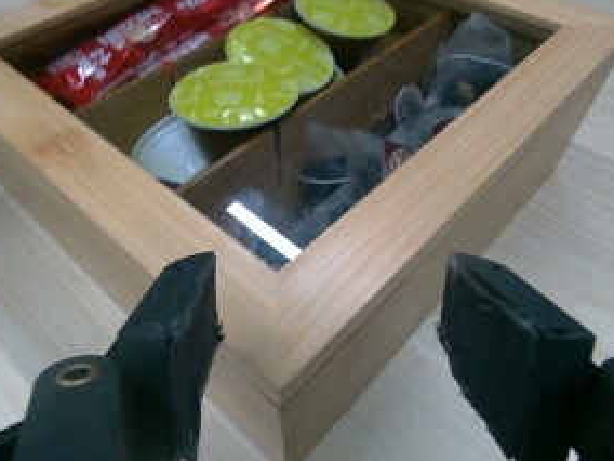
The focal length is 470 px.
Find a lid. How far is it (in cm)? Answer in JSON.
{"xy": [269, 42], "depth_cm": 22.9}
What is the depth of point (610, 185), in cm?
26.8
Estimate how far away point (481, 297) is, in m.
0.08
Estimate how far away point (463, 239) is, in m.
0.18
